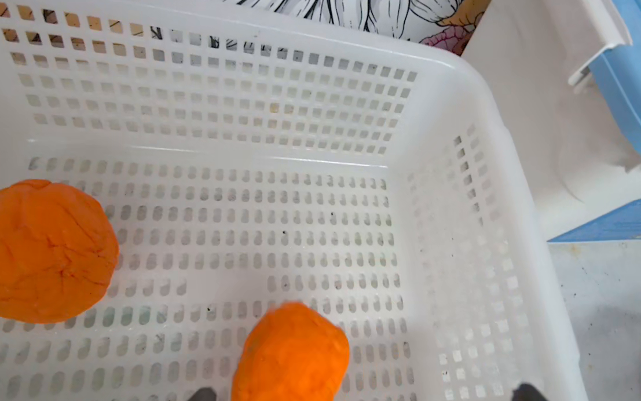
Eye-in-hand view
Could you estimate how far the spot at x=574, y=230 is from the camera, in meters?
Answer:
0.302 meters
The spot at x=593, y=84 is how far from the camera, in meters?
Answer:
0.213 meters
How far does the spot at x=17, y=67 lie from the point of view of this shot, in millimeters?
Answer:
259 millimeters
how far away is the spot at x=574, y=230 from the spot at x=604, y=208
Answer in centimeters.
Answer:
4.6 centimeters
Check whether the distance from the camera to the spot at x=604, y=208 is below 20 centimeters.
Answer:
no
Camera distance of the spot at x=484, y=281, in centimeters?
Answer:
23.8 centimeters
